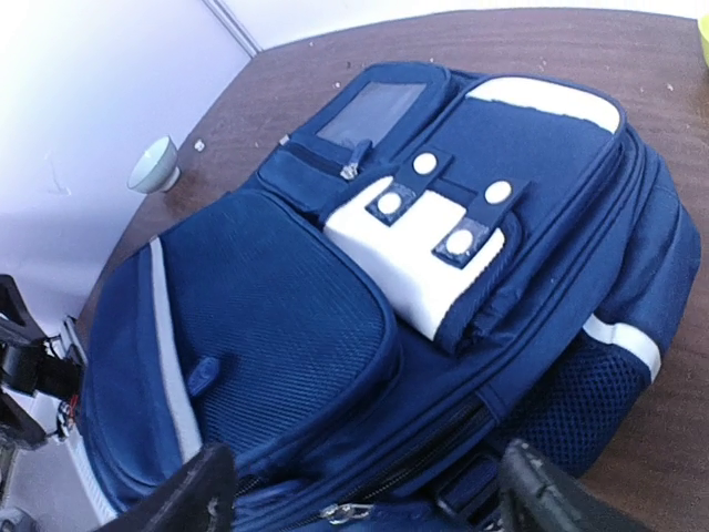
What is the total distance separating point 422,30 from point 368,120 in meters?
0.29

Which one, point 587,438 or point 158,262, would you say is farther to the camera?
point 158,262

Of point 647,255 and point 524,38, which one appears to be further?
point 524,38

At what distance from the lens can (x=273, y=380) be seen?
15.0 centimetres

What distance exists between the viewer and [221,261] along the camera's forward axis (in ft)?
0.75

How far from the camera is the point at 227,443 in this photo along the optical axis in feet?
0.44

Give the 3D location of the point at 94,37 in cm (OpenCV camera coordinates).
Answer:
(-51.3, -43.8, 50.6)

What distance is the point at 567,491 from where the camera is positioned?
6.0 centimetres

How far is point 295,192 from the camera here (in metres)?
0.28

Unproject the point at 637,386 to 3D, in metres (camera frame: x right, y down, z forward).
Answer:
(0.129, 0.057, 0.135)

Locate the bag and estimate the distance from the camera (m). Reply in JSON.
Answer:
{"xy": [334, 278], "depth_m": 0.184}

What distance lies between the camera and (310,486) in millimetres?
128

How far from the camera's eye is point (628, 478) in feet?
0.49

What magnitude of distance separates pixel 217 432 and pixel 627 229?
21.7 centimetres

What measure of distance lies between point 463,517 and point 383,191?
183 millimetres

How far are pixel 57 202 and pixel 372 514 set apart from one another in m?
0.74

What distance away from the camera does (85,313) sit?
1.854ft

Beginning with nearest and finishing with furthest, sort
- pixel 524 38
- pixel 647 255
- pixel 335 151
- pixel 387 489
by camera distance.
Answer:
1. pixel 387 489
2. pixel 647 255
3. pixel 335 151
4. pixel 524 38
